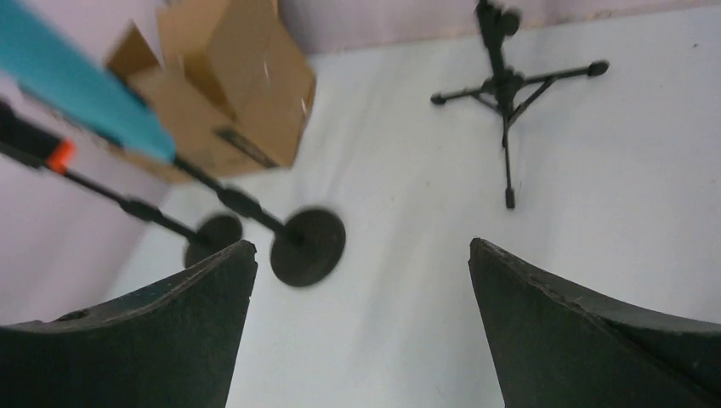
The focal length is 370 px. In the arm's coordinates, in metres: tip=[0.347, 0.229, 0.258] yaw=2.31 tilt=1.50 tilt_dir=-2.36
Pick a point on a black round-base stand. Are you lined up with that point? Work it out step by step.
Black round-base stand: at (303, 259)
Where the gripper would land if it went straight down: (491, 358)
Offset right in the picture ≈ -0.198 m
Offset up in the picture ≈ 0.130 m
Picture right, in the arm's axes = (cos(yaw), sin(yaw)) = (cos(2.31), sin(2.31)) = (-0.674, 0.739)
Picture up, in the arm's axes = (-sin(yaw), cos(yaw)) = (-0.739, -0.674)
Move = offset right × picture right + offset up × picture up = -0.198 × (-0.674, 0.739) + 0.130 × (-0.739, -0.674) = (0.037, -0.234) m
Goal = tip + move = (0.347, 0.229) + (0.037, -0.234) = (0.384, -0.005) m
Length of the move = √(0.037² + (-0.234)²) = 0.237 m
Lined up (within 0.02 m)? 0.237 ≥ 0.02, so no
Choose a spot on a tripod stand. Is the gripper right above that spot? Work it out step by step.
Tripod stand: at (499, 23)
Where the gripper would land if it went straight down: (491, 358)
Offset right in the picture ≈ 0.085 m
Offset up in the picture ≈ 0.227 m
Picture right, in the arm's axes = (cos(yaw), sin(yaw)) = (cos(2.31), sin(2.31)) = (-0.674, 0.739)
Picture up, in the arm's axes = (-sin(yaw), cos(yaw)) = (-0.739, -0.674)
Move = offset right × picture right + offset up × picture up = 0.085 × (-0.674, 0.739) + 0.227 × (-0.739, -0.674) = (-0.225, -0.090) m
Goal = tip + move = (0.347, 0.229) + (-0.225, -0.090) = (0.122, 0.139) m
Length of the move = √((-0.225)² + (-0.090)²) = 0.242 m
Lined up (within 0.02 m)? 0.242 ≥ 0.02, so no
